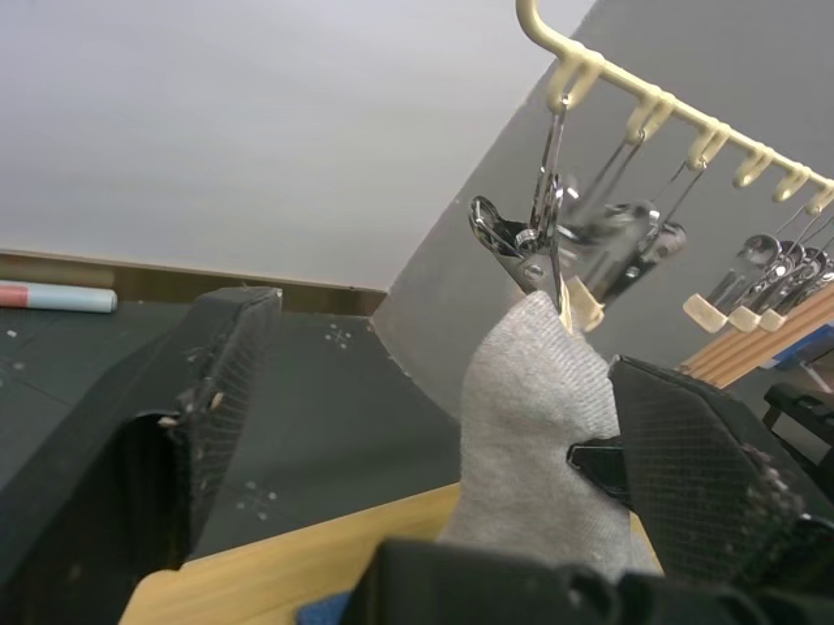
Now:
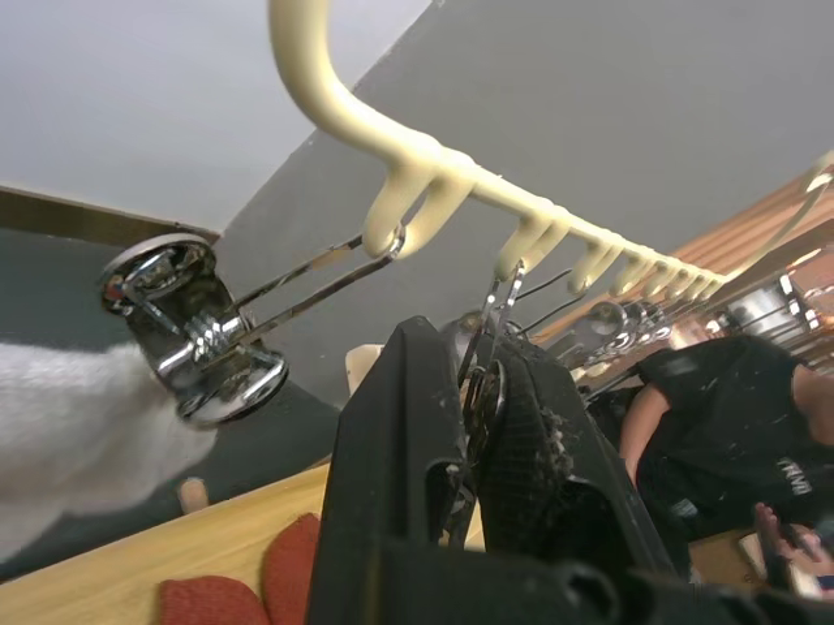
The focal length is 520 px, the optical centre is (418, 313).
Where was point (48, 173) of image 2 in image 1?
[255, 257]
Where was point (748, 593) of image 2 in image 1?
on the gripper
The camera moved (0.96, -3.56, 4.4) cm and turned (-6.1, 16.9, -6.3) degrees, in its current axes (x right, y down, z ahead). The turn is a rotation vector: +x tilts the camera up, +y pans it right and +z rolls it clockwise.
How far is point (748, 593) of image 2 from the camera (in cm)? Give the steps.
In image 1: it moves with the camera, so can't triangulate
Depth ≈ 5.1 cm
